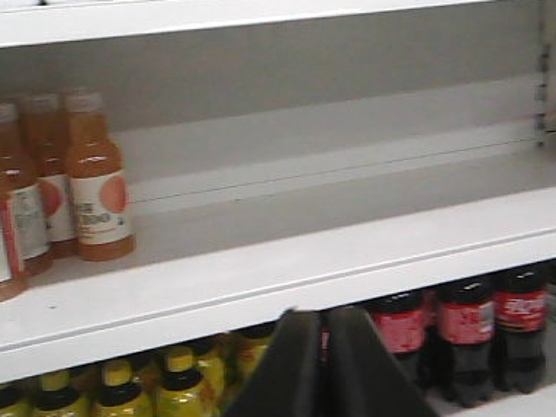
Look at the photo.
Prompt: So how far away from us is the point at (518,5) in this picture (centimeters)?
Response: About 109.2 centimeters

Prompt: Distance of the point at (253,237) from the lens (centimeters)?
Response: About 89.2 centimeters

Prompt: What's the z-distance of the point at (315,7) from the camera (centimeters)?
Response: About 66.2 centimeters

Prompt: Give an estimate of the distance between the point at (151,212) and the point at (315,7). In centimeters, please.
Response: About 45.9 centimeters

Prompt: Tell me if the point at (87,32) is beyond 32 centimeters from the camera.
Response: Yes

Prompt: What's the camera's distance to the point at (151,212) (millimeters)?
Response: About 1020 millimeters

